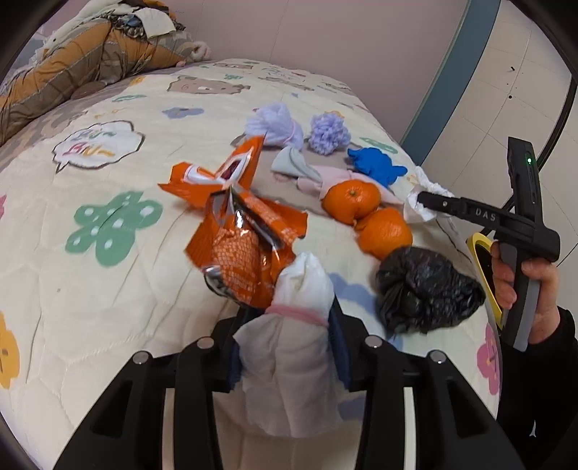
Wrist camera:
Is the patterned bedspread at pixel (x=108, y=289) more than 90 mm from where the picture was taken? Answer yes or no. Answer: yes
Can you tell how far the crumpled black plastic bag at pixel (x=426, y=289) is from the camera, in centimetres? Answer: 12.1
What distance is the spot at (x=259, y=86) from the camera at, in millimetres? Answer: 519
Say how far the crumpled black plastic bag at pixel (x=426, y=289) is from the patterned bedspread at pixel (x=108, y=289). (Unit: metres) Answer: 0.206
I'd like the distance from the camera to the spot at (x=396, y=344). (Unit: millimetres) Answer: 136
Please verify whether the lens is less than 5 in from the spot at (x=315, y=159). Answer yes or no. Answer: no
